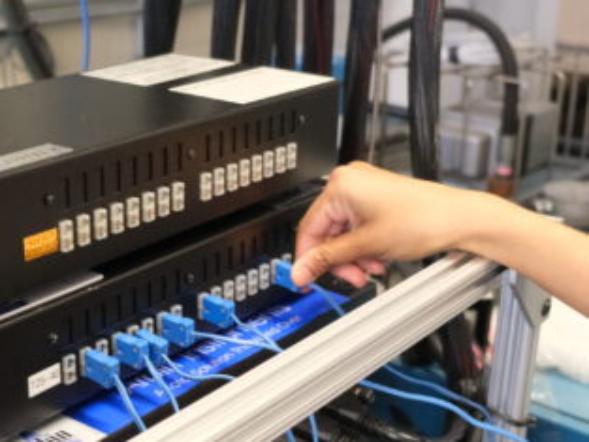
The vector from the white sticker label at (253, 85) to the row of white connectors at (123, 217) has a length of 21.5 cm.
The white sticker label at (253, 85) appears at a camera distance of 124.5 cm.
